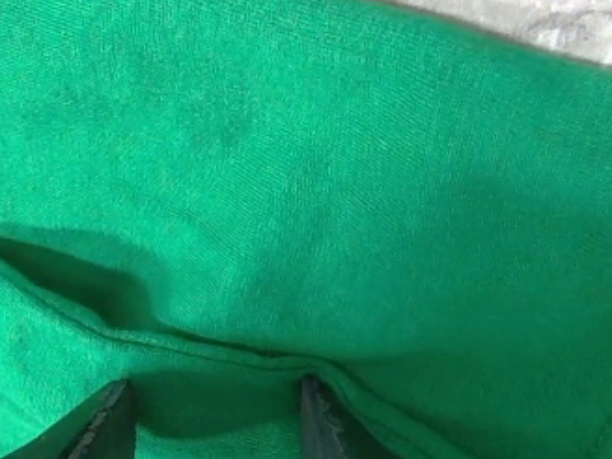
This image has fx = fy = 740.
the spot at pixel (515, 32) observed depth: 0.112 m
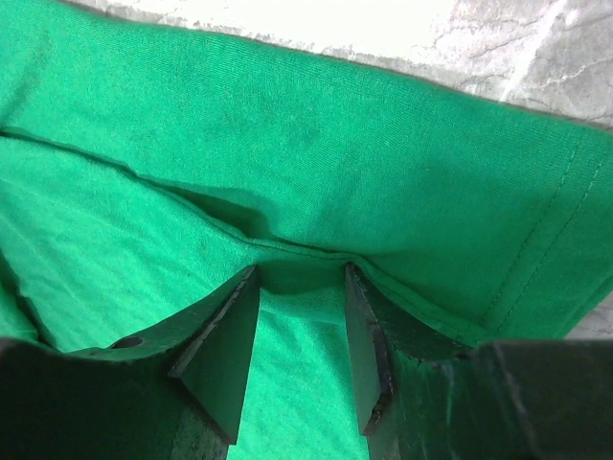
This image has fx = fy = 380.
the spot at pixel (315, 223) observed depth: 0.140 m
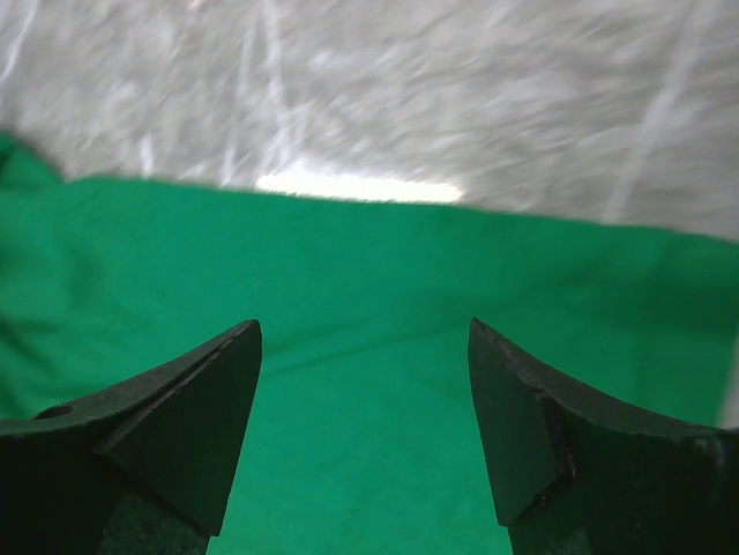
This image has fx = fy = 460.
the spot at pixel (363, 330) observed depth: 0.241 m
